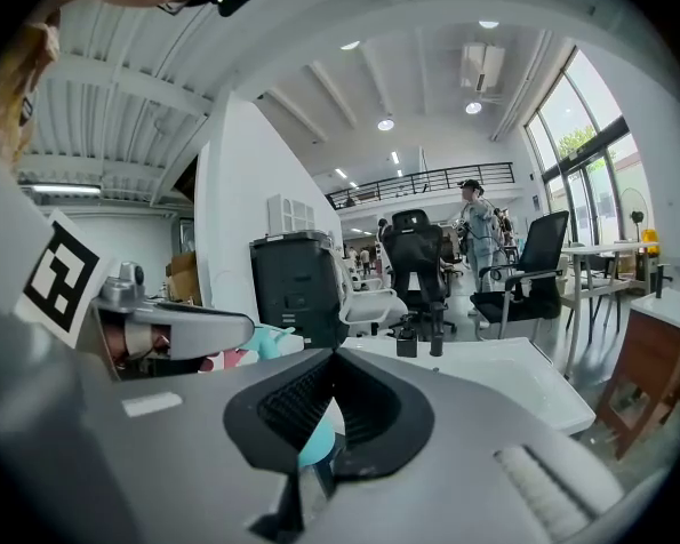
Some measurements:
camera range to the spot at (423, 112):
4.05 meters
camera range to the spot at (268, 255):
1.16 meters
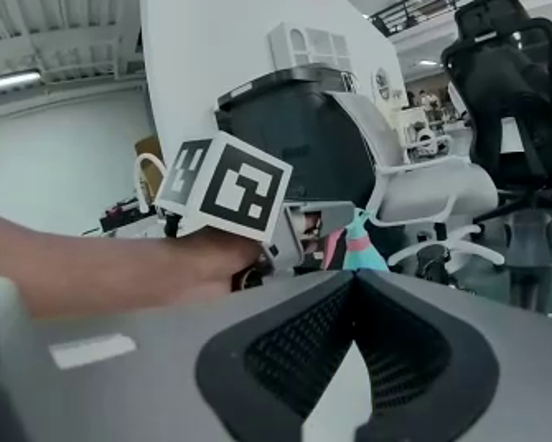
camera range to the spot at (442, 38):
3.47 meters
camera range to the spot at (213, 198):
0.18 meters
